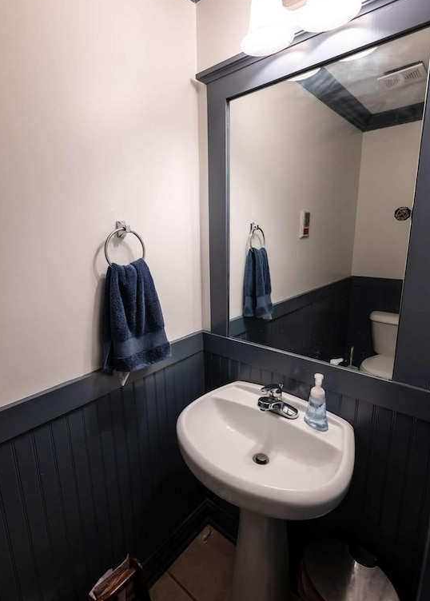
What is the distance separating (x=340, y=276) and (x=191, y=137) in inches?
31.1

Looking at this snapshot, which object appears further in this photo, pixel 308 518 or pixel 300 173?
pixel 300 173

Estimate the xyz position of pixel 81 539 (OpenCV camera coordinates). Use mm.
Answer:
(-459, 818, 1028)

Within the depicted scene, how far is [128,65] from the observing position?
1042 millimetres

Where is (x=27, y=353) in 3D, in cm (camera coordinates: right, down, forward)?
(-53, 15, 87)

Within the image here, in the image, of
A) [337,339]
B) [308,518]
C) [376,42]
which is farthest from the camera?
[337,339]

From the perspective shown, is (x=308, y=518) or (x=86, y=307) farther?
(x=86, y=307)

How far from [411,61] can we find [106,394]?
4.32 ft

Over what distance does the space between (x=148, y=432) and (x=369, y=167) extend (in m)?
1.23

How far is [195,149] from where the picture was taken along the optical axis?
1.32 m

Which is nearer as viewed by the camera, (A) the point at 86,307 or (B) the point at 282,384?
(A) the point at 86,307

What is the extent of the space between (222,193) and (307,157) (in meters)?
0.36

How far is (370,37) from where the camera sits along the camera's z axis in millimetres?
917

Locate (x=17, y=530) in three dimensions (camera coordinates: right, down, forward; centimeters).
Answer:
(-57, 67, 86)

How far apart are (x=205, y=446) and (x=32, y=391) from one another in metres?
0.56

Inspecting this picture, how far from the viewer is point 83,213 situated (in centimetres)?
96

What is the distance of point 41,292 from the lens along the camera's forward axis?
0.88 meters

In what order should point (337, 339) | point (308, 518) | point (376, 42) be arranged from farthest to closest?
point (337, 339) > point (376, 42) > point (308, 518)

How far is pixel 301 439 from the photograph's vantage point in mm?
1062

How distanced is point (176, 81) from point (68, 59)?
0.43 metres

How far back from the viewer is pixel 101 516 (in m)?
1.09

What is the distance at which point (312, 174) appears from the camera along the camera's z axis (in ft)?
4.33

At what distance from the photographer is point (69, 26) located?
2.93 feet
